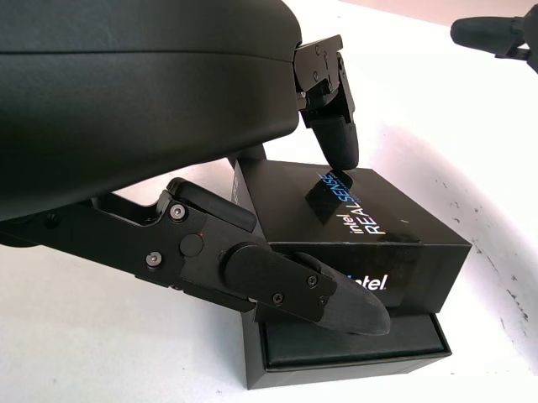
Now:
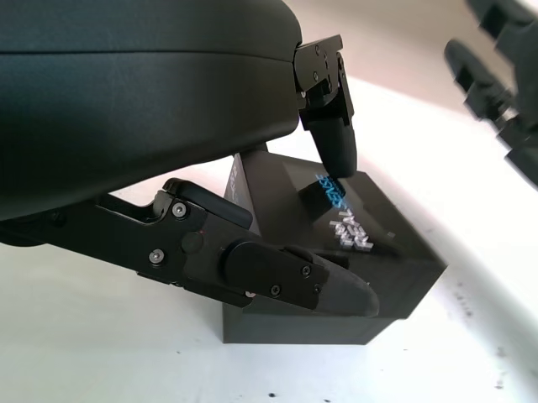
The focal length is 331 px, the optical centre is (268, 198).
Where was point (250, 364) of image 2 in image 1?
out of view
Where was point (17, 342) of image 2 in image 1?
out of view
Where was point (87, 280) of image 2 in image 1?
[102, 338]
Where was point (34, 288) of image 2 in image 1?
[45, 355]
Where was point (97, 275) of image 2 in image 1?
[113, 330]
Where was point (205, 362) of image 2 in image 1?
out of view
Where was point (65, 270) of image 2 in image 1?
[77, 327]
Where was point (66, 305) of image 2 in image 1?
[81, 373]
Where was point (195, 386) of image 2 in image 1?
out of view
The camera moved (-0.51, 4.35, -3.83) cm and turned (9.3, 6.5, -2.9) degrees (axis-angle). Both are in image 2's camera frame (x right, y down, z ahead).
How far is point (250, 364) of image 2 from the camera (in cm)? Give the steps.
Same point in image 1: out of view, so can't triangulate
Estimated depth ≈ 16.7 cm
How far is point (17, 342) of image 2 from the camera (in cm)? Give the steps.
Same point in image 1: out of view, so can't triangulate
Estimated depth ≈ 14.1 cm
